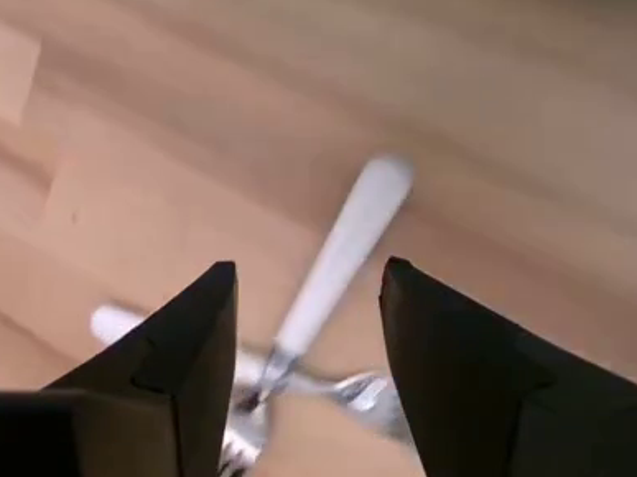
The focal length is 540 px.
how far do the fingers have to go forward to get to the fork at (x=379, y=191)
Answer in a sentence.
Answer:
That'd be 88 mm.
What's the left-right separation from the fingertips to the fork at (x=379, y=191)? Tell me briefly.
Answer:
Looks like 32 mm right.
